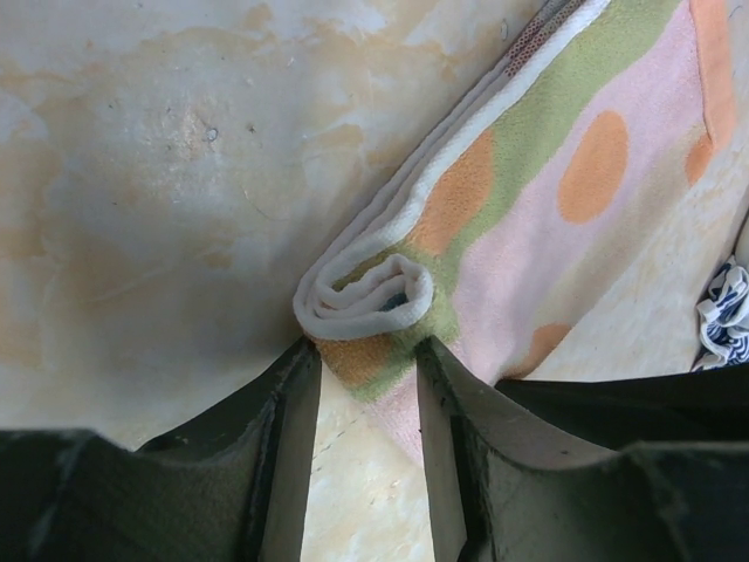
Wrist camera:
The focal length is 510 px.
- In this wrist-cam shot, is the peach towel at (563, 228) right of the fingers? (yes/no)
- yes
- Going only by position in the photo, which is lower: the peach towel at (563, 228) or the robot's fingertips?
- the robot's fingertips
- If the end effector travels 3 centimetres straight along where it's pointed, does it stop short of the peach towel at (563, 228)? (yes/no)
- yes
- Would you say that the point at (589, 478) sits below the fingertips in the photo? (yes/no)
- yes
